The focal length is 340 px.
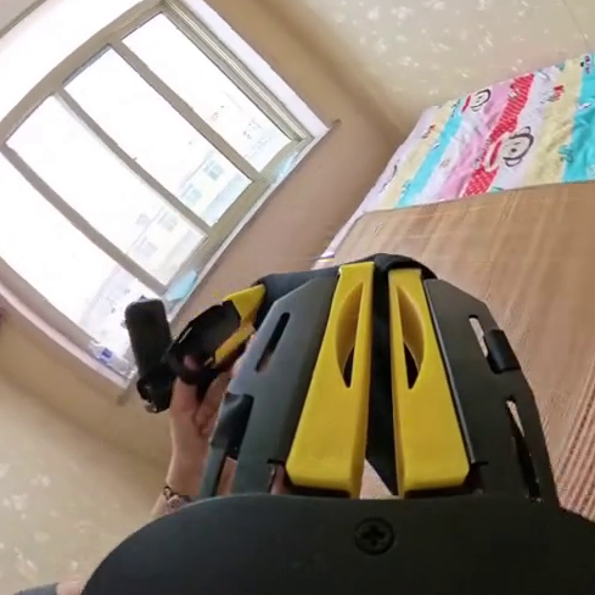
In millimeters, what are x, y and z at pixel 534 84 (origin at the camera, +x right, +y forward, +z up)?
(854, 912, 807)

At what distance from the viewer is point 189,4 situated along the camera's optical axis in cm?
158.0

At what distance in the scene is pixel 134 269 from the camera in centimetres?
174.4

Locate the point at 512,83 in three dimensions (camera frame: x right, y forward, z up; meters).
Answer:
(0.847, 1.038, 0.889)

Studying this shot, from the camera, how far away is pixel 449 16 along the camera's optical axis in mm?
1038

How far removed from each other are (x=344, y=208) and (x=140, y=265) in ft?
3.849

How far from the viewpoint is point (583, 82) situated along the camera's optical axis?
0.698 metres

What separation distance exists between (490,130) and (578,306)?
82.8cm

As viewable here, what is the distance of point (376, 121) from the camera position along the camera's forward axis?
75.09 inches

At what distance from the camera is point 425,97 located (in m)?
1.511

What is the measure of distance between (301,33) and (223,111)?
659 millimetres

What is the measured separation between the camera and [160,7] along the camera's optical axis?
5.225ft

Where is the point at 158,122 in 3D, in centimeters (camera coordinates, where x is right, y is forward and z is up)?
(-82.3, 173.0, 95.3)

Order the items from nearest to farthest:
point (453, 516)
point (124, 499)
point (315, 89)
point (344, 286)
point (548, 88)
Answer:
1. point (453, 516)
2. point (344, 286)
3. point (548, 88)
4. point (124, 499)
5. point (315, 89)

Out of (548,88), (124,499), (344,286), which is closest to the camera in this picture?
(344,286)

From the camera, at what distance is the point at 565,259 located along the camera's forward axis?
51.8cm

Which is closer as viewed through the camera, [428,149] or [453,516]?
[453,516]

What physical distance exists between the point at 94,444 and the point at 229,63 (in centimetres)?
221.2

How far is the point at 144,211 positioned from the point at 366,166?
1.296m

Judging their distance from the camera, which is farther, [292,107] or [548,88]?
[292,107]

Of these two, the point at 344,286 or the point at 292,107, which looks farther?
the point at 292,107

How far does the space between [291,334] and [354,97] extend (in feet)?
7.116

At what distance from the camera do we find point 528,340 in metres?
0.506
